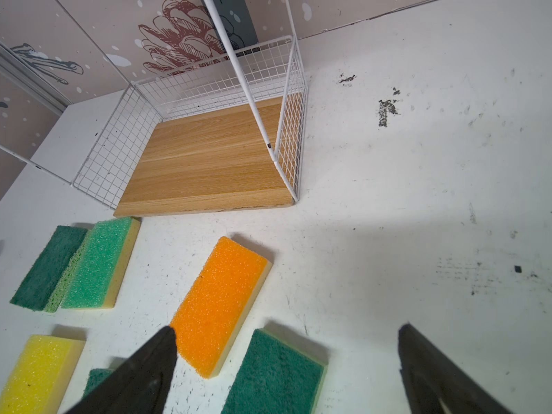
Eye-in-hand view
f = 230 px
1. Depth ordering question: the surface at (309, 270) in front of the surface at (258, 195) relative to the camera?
Yep.
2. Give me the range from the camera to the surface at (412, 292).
~20.8 cm.
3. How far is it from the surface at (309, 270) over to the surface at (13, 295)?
~43.9 cm.
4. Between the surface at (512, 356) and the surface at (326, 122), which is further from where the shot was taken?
The surface at (326, 122).
